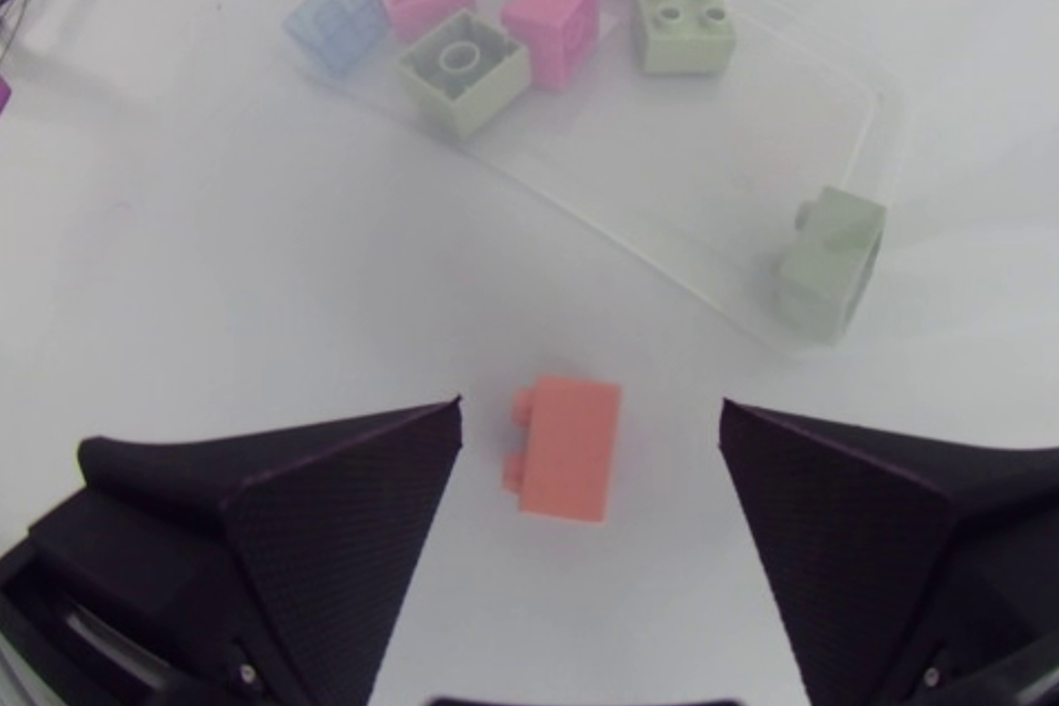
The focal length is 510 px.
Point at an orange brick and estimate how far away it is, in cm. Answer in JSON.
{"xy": [569, 449], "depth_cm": 10.4}
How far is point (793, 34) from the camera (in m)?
0.185
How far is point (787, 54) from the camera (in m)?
0.181
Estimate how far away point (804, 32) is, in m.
0.186
